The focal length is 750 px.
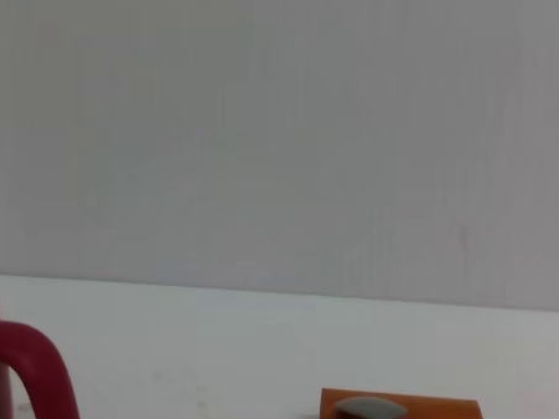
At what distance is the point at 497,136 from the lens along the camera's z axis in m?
0.42

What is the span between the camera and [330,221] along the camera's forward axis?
0.45m

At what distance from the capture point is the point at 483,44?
405 mm

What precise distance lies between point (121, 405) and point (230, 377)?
5.4 centimetres

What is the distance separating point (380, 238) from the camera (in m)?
0.45

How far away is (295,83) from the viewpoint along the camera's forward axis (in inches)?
16.63

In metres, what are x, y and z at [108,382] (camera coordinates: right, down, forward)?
(-0.078, 0.079, 0.344)

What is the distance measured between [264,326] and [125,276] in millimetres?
110

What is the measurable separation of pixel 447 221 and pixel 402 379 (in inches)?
4.57

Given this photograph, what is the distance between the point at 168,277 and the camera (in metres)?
0.47

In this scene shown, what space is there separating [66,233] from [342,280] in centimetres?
17.4

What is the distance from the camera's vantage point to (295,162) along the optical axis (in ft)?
1.43

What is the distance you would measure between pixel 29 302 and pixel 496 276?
0.889 ft

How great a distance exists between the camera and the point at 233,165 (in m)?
0.44

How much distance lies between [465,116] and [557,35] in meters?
0.06

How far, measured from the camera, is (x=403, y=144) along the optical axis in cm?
42.6

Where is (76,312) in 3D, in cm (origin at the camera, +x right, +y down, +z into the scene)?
(-11.5, 5.8, 42.4)

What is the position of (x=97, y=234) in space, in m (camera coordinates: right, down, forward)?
(-0.113, 0.016, 0.466)
